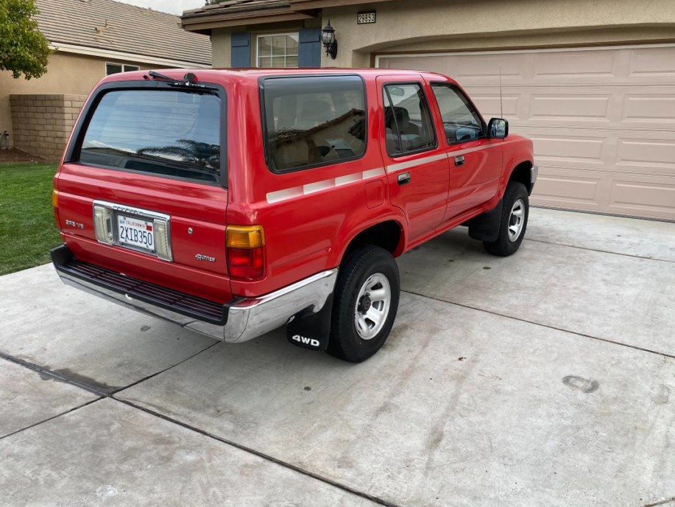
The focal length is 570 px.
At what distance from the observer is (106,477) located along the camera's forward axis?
2698mm

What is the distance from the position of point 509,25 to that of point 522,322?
5.41 m

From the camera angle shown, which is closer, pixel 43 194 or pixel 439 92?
pixel 439 92

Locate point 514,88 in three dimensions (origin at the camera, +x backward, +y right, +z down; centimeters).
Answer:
(-873, 270, -253)

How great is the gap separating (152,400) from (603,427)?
257 cm

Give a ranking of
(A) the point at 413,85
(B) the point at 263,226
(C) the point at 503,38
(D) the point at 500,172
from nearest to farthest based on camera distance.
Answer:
(B) the point at 263,226
(A) the point at 413,85
(D) the point at 500,172
(C) the point at 503,38

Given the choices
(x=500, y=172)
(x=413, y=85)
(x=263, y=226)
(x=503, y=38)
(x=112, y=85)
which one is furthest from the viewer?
(x=503, y=38)

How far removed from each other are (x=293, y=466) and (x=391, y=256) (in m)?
1.67

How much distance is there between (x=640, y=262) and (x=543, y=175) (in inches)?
122

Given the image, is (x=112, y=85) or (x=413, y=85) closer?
(x=112, y=85)

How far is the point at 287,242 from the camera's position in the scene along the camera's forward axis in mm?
3002

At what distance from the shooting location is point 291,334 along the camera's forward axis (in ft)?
11.3

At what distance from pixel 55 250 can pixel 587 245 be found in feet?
18.4

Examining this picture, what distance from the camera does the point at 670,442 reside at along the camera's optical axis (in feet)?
9.89

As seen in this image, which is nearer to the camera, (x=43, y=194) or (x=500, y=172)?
(x=500, y=172)

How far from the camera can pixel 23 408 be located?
325 centimetres

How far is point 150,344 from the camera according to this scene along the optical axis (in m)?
4.12

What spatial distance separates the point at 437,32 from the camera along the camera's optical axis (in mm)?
8809

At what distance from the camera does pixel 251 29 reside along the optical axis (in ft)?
36.2

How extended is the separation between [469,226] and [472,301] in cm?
120

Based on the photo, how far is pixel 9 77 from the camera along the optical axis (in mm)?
15258

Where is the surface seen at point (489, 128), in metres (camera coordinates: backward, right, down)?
(-5.26, 1.39, -1.15)

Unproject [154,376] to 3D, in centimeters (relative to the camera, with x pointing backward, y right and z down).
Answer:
(-368, -119, 79)
